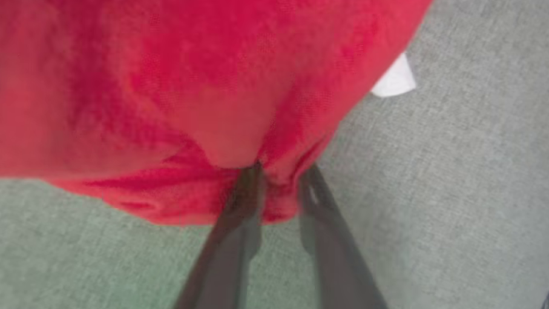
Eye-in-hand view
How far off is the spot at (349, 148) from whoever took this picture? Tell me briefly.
Maybe 9.8 centimeters.
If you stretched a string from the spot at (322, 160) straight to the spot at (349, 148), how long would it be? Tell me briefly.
Looks like 1.0 centimeters.
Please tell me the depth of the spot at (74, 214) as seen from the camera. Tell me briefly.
It's 9.6 centimeters away.
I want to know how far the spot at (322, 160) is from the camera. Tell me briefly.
About 9.8 centimeters from the camera.
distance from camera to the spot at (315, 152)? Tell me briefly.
I'd say 9.2 centimeters.
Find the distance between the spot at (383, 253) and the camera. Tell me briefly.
Roughly 10.5 centimeters.
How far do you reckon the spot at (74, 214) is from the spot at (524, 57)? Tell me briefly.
Close to 16.5 centimeters.
